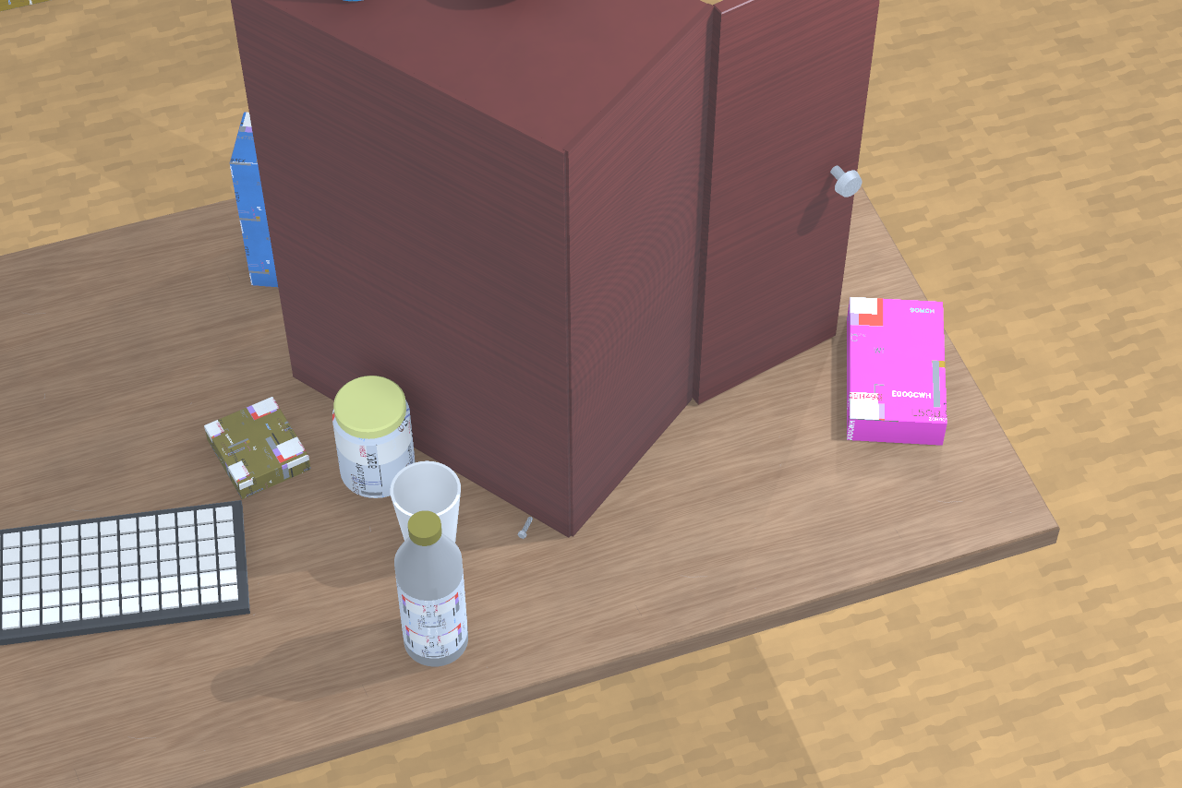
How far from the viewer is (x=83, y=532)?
7.341ft

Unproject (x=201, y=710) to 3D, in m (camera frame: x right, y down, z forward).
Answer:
(-0.366, 0.298, 2.132)

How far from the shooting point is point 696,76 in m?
1.975

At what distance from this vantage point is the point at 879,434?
2317 mm

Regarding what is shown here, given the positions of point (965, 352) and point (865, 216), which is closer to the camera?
point (865, 216)

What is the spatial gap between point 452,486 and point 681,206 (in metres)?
0.359

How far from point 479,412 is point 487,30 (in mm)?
428

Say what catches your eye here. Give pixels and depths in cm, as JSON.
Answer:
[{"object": "cup", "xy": [427, 495], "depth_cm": 222.4}]

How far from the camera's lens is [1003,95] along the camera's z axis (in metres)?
3.588

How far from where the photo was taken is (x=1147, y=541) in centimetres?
305.6

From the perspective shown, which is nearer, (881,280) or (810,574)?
(810,574)

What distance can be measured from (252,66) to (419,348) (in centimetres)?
32.5

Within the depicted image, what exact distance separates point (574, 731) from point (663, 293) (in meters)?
0.897

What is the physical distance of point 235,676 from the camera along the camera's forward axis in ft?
7.069

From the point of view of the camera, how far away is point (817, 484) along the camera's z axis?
7.527 feet

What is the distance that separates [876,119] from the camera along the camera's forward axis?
3.554 metres

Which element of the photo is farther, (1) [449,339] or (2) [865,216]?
(2) [865,216]

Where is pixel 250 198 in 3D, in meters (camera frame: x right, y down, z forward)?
(-0.353, -0.203, 2.351)
